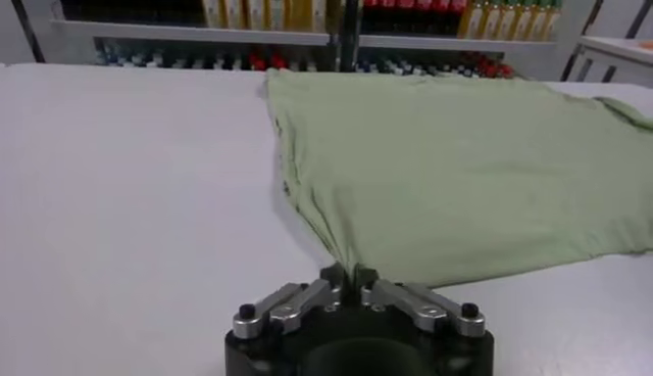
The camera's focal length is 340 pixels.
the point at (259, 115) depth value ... 0.44 m
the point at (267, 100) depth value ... 0.49 m
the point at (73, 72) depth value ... 0.51 m
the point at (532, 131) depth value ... 0.49 m
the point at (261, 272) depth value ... 0.24 m
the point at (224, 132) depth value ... 0.40 m
